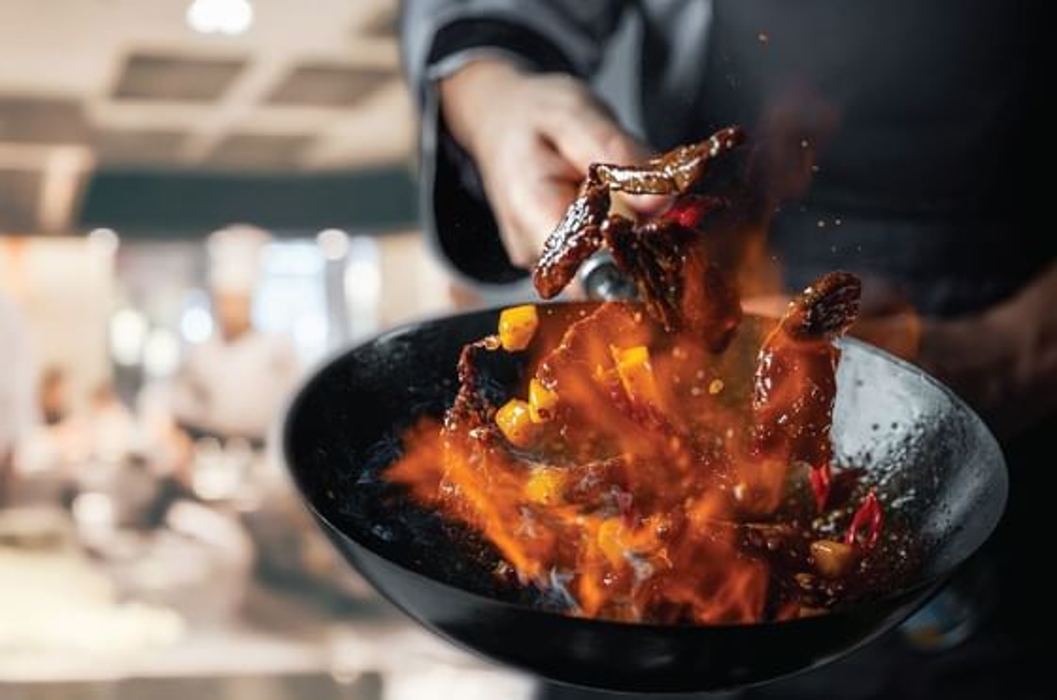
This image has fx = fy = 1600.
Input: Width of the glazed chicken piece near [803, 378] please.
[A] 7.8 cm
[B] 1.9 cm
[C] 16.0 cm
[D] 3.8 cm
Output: [D] 3.8 cm
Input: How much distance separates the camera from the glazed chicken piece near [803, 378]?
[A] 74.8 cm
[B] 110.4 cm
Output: [A] 74.8 cm
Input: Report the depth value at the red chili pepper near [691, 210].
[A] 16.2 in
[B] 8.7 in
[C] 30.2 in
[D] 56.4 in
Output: [C] 30.2 in
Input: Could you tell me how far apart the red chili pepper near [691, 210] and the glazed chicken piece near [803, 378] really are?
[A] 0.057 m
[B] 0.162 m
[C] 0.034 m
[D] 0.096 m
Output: [D] 0.096 m
